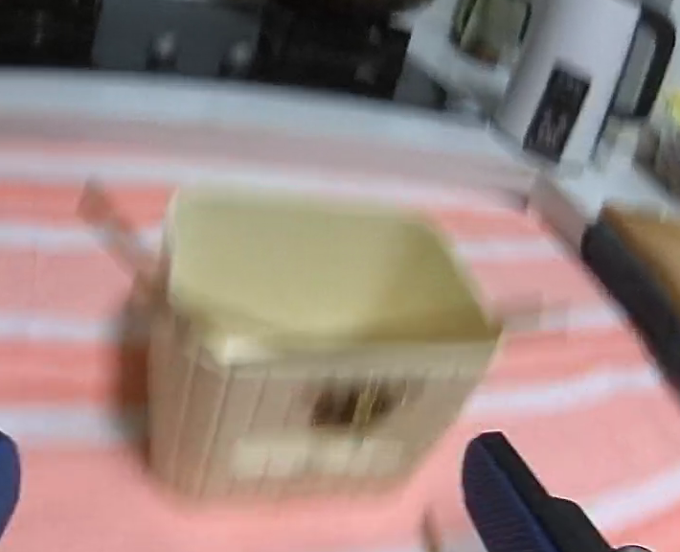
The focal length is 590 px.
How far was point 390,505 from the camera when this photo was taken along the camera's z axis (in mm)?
343

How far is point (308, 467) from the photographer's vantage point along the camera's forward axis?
295mm

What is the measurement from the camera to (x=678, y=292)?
52.0 centimetres

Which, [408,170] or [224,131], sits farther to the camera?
[408,170]

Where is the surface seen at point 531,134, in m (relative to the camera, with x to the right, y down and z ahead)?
(0.246, -0.175, 0.711)

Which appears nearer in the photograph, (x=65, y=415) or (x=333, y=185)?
(x=65, y=415)

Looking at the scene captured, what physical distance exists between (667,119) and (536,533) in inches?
36.51

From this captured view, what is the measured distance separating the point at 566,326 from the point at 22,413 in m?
0.47

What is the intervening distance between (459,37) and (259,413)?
1.09 metres

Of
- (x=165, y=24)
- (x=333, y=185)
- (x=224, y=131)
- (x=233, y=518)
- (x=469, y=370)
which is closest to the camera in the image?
(x=469, y=370)

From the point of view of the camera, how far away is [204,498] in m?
0.30

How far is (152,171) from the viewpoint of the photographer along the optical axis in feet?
1.72

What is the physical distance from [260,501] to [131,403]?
0.10 meters

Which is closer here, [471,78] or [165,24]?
[165,24]

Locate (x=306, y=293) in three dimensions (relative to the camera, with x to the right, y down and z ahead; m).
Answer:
(-0.021, 0.011, 0.374)

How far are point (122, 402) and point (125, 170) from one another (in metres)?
0.25

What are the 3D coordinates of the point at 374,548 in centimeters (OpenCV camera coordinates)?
(2.5, 15.6, 31.7)

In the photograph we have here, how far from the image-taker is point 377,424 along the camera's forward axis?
0.930ft

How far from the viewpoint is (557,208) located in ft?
2.25

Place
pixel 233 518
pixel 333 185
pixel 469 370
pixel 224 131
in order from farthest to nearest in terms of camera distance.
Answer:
pixel 333 185
pixel 224 131
pixel 233 518
pixel 469 370

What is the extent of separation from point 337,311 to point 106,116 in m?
0.30

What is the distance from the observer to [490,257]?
605mm

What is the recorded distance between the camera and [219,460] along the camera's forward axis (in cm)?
27.5
